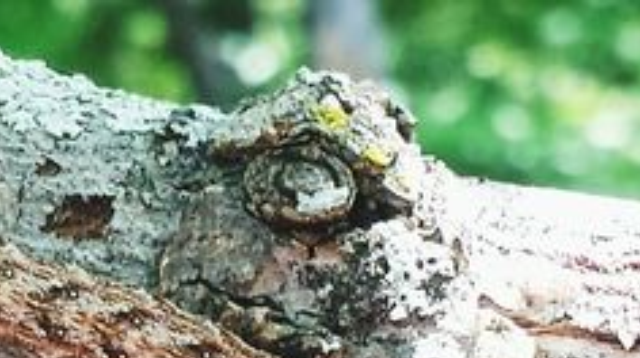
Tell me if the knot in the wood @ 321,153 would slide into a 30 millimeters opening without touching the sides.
yes
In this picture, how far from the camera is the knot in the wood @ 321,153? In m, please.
roughly 0.172 meters
